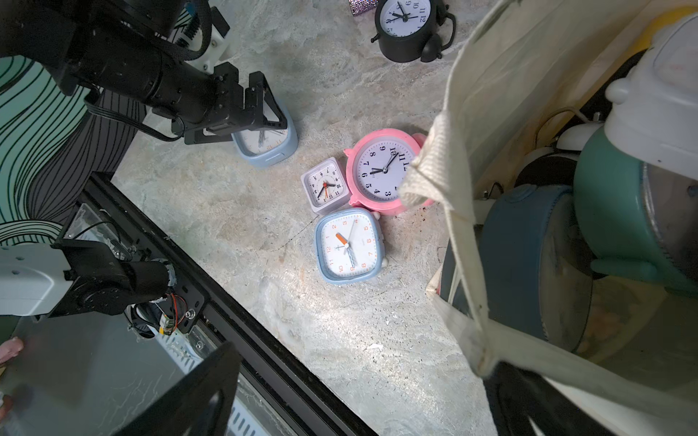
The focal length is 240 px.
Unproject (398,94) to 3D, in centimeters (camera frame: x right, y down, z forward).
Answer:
(6.6, -17.2, 37.5)

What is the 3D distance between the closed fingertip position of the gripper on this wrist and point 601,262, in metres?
0.20

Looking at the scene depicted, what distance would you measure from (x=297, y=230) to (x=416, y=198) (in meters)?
0.30

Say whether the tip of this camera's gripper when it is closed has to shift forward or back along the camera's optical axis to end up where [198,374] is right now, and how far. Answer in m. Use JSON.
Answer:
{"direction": "back", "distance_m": 0.019}

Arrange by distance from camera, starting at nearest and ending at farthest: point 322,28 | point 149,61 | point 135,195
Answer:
point 149,61
point 322,28
point 135,195

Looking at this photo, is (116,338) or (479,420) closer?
(479,420)

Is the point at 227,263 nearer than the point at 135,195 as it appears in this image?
Yes

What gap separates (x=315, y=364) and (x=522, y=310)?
289mm

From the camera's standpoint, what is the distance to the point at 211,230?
0.43m

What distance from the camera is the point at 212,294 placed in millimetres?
409

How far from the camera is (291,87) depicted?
42.7cm

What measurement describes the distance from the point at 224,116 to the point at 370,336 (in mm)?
319

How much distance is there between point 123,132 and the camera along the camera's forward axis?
1.813 ft

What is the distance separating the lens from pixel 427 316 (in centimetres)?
32.2

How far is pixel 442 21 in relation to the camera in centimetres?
36.6

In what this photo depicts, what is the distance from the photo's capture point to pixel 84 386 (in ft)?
1.47

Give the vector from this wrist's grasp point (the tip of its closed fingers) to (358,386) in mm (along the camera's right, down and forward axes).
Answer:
(5, 166, 236)

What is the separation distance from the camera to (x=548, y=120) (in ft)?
0.87

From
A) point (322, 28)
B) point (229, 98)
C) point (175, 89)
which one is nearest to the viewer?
point (175, 89)

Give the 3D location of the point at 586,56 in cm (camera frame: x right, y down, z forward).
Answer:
(19.3, -12.4, 20.4)

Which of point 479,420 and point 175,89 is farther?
point 479,420

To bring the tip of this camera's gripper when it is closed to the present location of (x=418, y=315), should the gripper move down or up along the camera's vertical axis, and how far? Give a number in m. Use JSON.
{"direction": "down", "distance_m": 0.073}

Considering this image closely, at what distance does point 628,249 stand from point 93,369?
2.488 ft

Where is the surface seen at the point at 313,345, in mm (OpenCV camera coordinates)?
(-60, 176, 355)

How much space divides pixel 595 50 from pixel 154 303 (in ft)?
2.11

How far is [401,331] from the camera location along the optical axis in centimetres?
32.8

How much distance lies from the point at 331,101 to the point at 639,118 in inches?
13.91
